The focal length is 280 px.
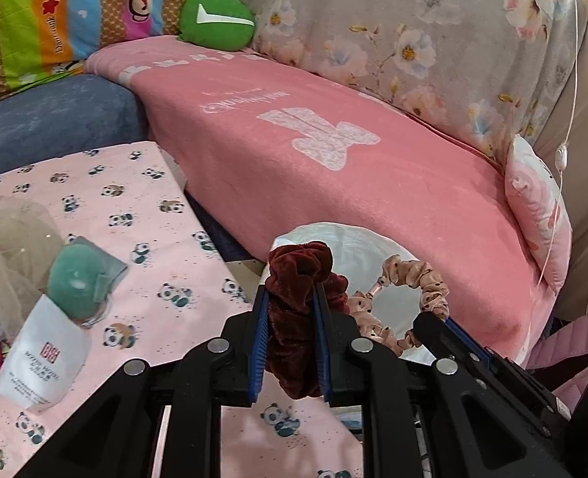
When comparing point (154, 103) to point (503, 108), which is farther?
point (503, 108)

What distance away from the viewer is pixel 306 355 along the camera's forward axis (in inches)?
4.29

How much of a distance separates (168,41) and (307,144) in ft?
3.03

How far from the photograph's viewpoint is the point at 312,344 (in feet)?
0.36

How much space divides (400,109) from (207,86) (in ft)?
2.33

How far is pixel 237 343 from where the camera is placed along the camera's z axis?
3.30 inches

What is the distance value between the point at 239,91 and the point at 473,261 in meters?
0.65

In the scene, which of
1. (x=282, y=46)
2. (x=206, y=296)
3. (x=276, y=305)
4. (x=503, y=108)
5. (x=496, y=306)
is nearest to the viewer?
(x=276, y=305)

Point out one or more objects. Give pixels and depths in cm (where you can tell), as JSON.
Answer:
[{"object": "panda-print table", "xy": [144, 197], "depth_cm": 36.0}, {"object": "dark red velvet scrunchie", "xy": [296, 288], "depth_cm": 11.2}, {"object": "white hotel packet", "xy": [44, 360]}, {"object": "white-lined trash bin", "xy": [334, 238], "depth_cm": 41.0}, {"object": "beige mesh pouf", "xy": [3, 238]}, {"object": "pink sofa", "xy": [334, 160], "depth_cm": 49.2}]

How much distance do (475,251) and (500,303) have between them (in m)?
0.11

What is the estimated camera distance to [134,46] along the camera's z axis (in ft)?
2.42

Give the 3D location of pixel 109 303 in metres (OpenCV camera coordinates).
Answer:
(-0.193, 0.071, 0.242)

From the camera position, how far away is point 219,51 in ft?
2.95

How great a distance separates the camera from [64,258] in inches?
7.78

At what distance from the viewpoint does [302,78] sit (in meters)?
0.89

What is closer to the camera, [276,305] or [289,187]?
[276,305]

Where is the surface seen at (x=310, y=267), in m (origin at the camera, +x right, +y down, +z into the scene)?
(0.007, 0.012, 0.119)

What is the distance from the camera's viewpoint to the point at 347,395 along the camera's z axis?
66 mm
